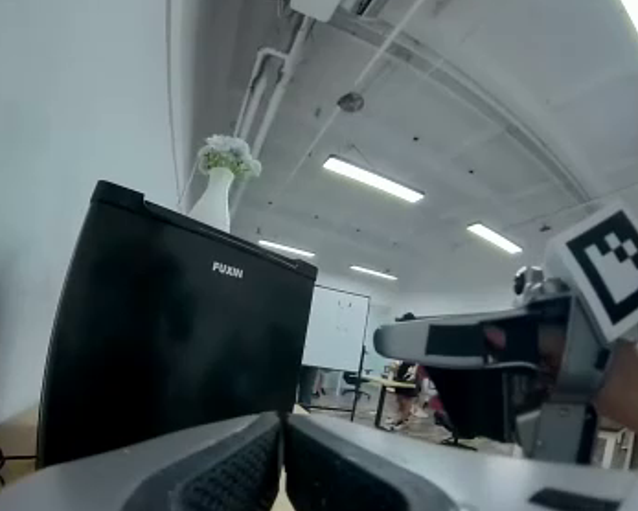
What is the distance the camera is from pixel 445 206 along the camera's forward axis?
4.90m

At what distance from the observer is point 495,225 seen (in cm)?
517.0

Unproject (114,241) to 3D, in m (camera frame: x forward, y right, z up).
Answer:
(0.294, -0.254, 0.021)

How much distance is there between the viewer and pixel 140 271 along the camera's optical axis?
313 mm

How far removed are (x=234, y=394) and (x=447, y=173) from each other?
14.543ft

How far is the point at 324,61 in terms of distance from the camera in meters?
2.51

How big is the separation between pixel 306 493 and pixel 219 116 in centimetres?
385.9

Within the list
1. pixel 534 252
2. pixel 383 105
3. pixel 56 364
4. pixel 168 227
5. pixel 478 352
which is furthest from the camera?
pixel 534 252

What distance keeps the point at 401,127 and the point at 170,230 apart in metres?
3.55

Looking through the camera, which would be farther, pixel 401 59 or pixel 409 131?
pixel 409 131

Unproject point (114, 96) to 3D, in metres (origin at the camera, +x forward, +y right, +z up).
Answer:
(0.682, -0.625, 0.523)

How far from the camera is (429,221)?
541.6cm

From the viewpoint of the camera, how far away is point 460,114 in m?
2.89

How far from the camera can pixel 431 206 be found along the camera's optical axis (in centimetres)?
498.2

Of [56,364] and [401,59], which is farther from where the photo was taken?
[401,59]

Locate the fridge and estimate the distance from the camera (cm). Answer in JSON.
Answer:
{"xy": [173, 352], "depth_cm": 33.4}

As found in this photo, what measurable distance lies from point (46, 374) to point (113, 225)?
206mm

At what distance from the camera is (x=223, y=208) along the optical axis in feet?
2.00
